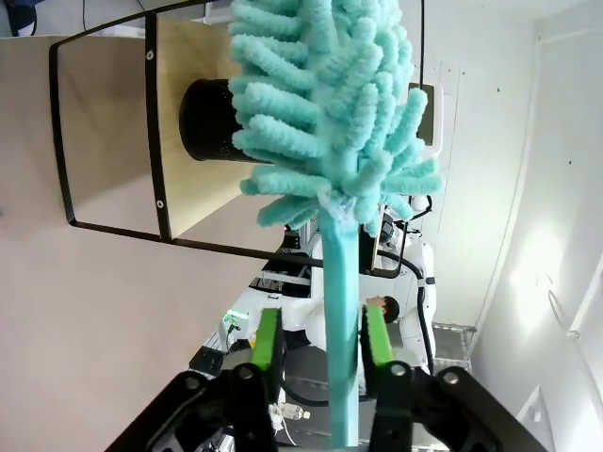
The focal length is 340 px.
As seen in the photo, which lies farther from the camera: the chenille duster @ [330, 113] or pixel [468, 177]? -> pixel [468, 177]
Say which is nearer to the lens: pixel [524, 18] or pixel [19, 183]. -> pixel [19, 183]
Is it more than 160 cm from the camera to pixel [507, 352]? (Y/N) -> Y
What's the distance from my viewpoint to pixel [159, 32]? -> 22.1 cm
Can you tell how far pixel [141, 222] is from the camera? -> 47.5 cm
